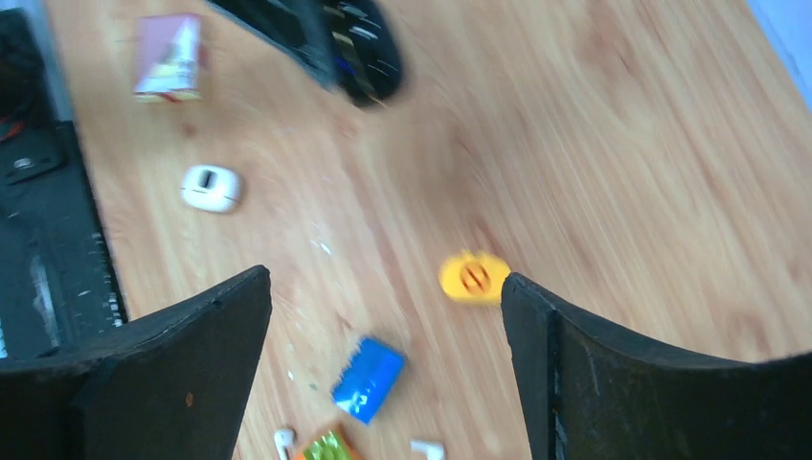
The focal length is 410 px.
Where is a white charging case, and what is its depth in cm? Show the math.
Location: (210, 191)
Edges: (183, 181), (238, 195)
Size in the image = sqrt((238 - 183)**2 + (195 - 181)**2) = 57 px
Real size ~ 5.6 cm
Distance from the camera = focal length * real size / size in the image = 410 * 5.6 / 57 = 40.3 cm
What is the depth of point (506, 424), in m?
0.376
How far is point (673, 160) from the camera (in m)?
0.401
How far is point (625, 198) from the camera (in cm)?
39.8
